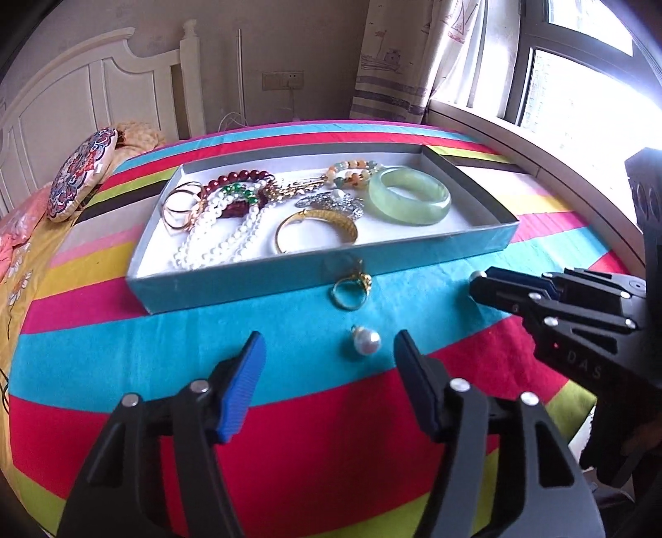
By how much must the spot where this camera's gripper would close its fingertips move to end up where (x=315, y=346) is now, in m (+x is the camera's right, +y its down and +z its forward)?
(-0.007, 0.004, 0.001)

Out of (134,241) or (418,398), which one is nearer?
(418,398)

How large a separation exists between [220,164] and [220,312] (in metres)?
0.18

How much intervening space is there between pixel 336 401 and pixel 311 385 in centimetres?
1.4

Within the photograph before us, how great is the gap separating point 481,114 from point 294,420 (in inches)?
33.14

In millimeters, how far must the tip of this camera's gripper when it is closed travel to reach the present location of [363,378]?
27

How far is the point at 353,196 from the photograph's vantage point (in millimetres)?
232

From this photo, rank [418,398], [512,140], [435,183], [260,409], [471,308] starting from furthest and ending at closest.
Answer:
[512,140]
[435,183]
[471,308]
[260,409]
[418,398]

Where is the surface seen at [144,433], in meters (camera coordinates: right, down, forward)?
(-0.056, 0.049, 0.050)

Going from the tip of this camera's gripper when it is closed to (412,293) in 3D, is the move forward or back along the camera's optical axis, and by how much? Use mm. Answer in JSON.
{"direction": "forward", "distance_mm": 28}

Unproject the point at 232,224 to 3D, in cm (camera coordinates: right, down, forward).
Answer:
(-7.9, -4.0, 19.6)

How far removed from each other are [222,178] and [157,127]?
971mm

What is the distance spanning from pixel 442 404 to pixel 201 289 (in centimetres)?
13.0

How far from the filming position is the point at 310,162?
0.871ft

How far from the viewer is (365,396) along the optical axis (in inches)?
4.43

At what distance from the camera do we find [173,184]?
0.660ft

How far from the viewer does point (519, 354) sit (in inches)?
4.93

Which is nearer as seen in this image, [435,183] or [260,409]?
[260,409]

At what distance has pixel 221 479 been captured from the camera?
42 millimetres

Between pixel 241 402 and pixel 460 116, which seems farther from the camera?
pixel 460 116

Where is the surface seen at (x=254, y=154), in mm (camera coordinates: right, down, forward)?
(-80, -126, 245)

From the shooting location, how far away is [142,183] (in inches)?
10.63

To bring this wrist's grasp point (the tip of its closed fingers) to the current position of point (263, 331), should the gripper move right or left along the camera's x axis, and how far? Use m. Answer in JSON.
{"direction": "left", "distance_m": 0.036}

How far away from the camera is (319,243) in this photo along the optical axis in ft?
0.61

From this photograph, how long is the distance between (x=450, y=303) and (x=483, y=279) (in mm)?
27

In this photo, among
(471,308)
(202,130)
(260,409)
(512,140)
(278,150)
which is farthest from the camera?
(202,130)

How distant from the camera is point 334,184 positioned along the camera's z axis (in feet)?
0.79
